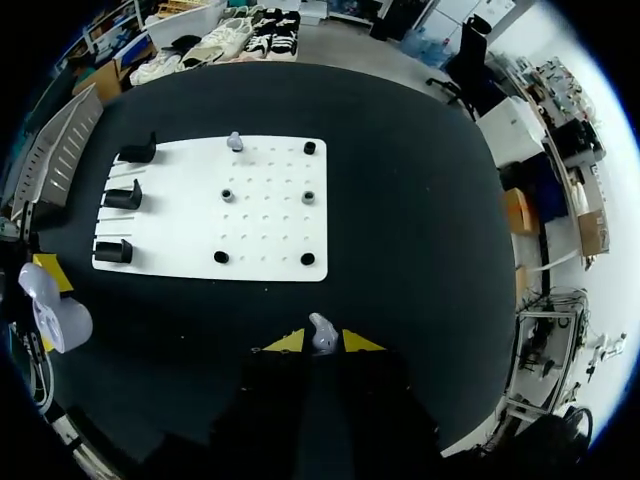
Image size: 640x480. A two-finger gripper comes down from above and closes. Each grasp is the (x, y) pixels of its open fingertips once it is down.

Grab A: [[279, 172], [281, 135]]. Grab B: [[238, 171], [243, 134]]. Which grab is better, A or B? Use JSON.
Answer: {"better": "B", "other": "misses"}

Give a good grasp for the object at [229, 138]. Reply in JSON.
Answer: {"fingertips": [[220, 157], [253, 146]]}

